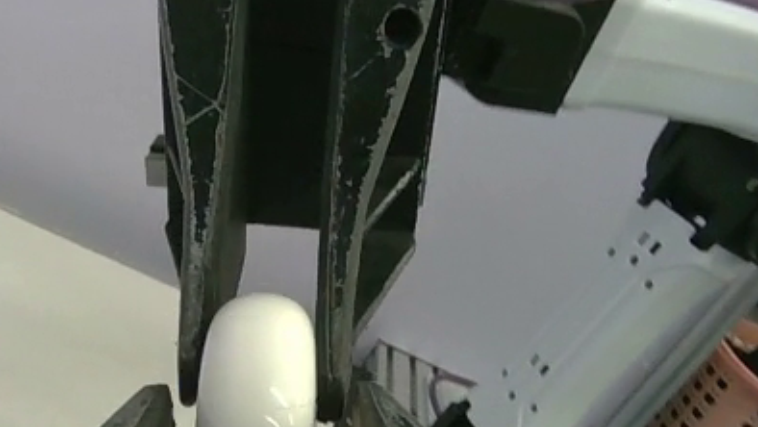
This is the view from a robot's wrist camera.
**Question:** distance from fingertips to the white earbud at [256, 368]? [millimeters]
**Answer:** 27

